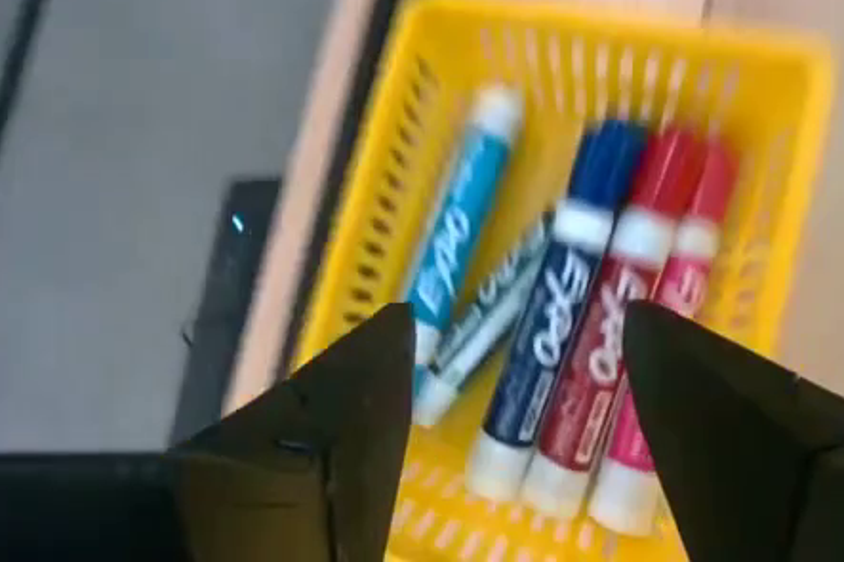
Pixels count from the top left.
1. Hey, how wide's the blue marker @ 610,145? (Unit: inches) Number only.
0.6
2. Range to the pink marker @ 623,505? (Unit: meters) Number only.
0.173
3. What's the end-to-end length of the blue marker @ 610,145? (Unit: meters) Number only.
0.118
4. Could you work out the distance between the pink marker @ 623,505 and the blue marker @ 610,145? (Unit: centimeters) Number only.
10.2
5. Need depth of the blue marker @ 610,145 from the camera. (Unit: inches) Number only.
7.1
